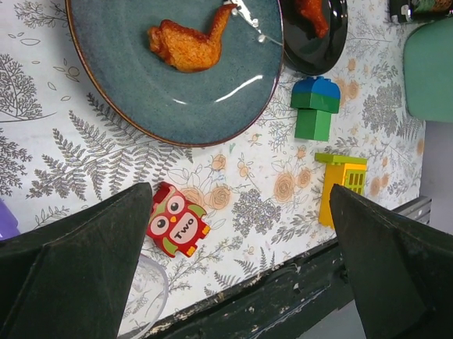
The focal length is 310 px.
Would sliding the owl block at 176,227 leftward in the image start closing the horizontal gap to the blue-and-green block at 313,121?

No

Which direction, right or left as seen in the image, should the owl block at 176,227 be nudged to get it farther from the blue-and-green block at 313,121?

Left

